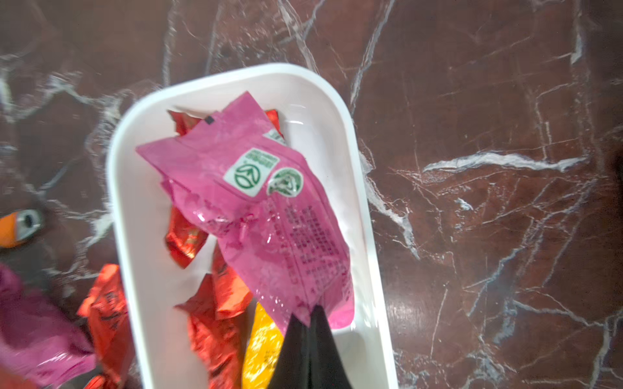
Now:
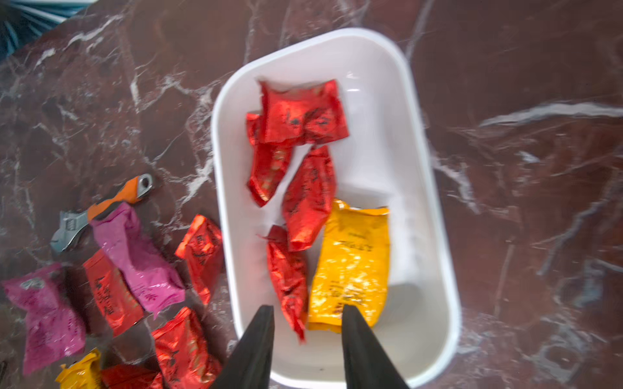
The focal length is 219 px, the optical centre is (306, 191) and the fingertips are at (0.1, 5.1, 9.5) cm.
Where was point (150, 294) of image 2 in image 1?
[43, 370]
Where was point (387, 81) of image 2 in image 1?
[330, 120]
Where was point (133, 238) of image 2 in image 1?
[10, 301]
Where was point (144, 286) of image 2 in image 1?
[29, 365]
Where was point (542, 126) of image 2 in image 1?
[477, 174]
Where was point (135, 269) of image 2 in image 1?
[12, 348]
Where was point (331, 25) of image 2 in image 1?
[272, 38]
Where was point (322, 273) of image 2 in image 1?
[256, 343]
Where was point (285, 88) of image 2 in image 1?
[213, 117]
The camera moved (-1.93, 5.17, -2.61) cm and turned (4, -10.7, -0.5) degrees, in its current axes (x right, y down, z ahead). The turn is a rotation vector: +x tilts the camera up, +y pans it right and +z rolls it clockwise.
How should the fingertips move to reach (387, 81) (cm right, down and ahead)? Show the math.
Match in image 1: (330, 120)
Lens distortion: small
Corrected for the turn = (330, 120) rotated by (-4, 10.7, 0.5) degrees = (372, 135)
Parallax in y = 135 - 81 = 54 px
Pixels from centre = 135 - 191 = -56 px
Depth = (focal length · move down - pixels from centre · move ahead) / parallax = (219 · 5.17 - (-56) · (-2.61)) / 54 = (1132.23 - 146.16) / 54 = 986.07 / 54 = 18.3 cm
Right of the camera ≈ 6.8 cm
Down from the camera ≈ -8.5 cm
Offset = (right, down, depth) - fingertips = (6.8, -8.5, 18.3) - (0.1, 5.1, 9.5) = (6.7, -13.6, 8.8) cm
Between the fingers? no
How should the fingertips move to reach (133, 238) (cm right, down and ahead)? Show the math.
Match in image 1: (10, 301)
Lens distortion: small
Corrected for the turn = (10, 301) rotated by (-4, 10.7, 0.5) degrees = (95, 295)
Parallax in y = 295 - 238 = 57 px
Pixels from centre = 295 - 191 = 104 px
Depth = (focal length · move down - pixels from centre · move ahead) / parallax = (219 · 5.17 - 104 · (-2.61)) / 57 = (1132.23 - (-271.44)) / 57 = 1403.67 / 57 = 24.6 cm
Right of the camera ≈ -19.4 cm
Down from the camera ≈ 4.9 cm
Offset = (right, down, depth) - fingertips = (-19.4, 4.9, 24.6) - (0.1, 5.1, 9.5) = (-19.5, -0.2, 15.1) cm
Between the fingers? no
